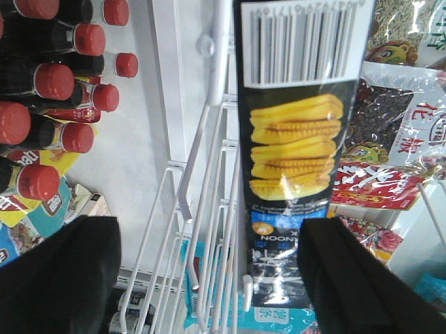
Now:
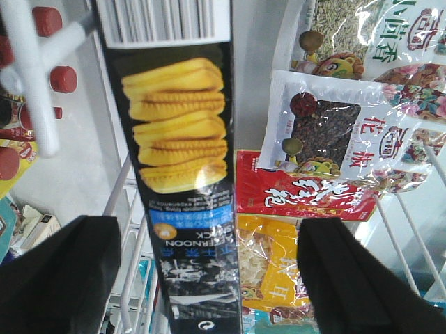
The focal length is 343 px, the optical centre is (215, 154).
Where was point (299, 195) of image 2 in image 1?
[342, 182]
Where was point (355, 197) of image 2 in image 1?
[399, 185]
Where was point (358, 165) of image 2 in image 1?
[407, 151]
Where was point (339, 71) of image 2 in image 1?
[392, 58]
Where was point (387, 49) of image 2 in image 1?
[442, 37]
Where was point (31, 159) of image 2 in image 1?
hidden
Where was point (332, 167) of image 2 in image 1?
[380, 152]
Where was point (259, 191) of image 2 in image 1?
hidden
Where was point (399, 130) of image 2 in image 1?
out of view
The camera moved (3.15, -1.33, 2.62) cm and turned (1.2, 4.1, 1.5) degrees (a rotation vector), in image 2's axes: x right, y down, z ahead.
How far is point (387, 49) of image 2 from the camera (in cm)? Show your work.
Match in image 1: (442, 37)
Lens distortion: small
Corrected for the turn = (442, 37) rotated by (-1.2, -4.1, -1.5) degrees = (404, 44)
Shift in x = 404 − 387 = 17 px
Pixels from centre = 404 − 215 = 189 px
Depth = (focal length × move right − pixels from centre × move ahead) / shift = (343 × 3.15 − 189 × 2.62) / 17 = (1080.45 − 495.18) / 17 = 585.27 / 17 = 34.4 cm
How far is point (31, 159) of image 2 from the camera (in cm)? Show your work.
Match in image 1: hidden, so can't triangulate
Depth ≈ 56.3 cm
